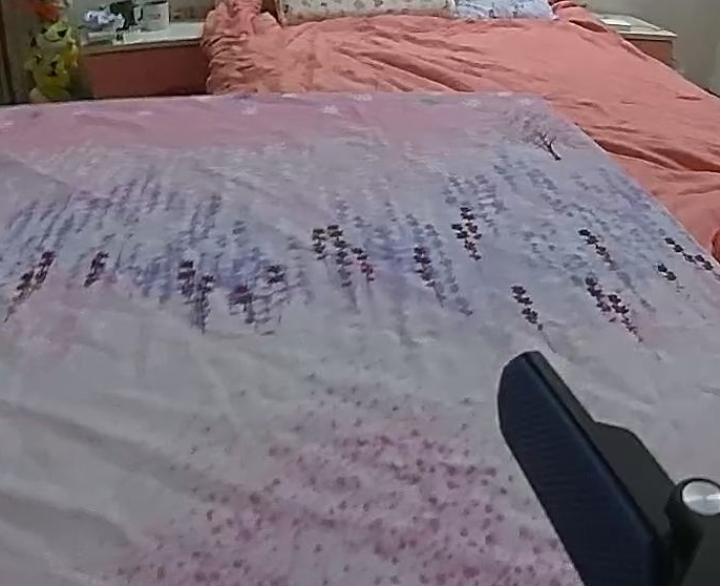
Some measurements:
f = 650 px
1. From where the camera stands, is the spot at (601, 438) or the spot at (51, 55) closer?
spot at (601, 438)
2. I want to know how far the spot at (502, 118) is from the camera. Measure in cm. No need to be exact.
62
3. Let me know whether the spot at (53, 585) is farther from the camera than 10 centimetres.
yes
